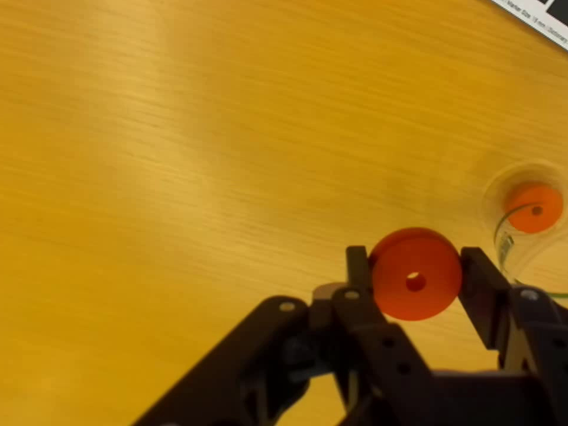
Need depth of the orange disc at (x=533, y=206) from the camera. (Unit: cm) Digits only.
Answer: 29.2
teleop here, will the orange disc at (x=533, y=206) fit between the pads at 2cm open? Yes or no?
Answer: no
